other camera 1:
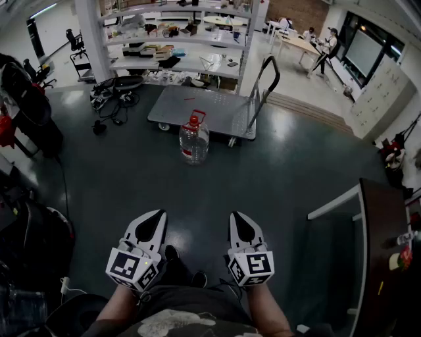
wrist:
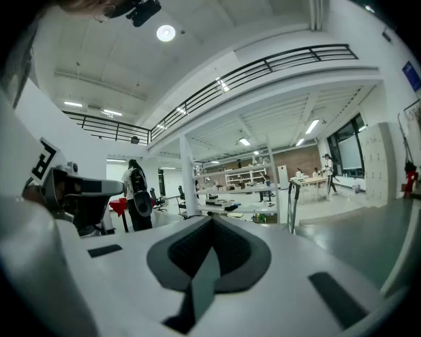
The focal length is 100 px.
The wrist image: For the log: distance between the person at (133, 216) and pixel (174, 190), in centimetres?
513
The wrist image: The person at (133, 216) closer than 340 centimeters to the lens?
yes
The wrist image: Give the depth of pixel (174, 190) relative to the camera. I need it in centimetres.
674
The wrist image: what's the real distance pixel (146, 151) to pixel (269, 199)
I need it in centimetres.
583
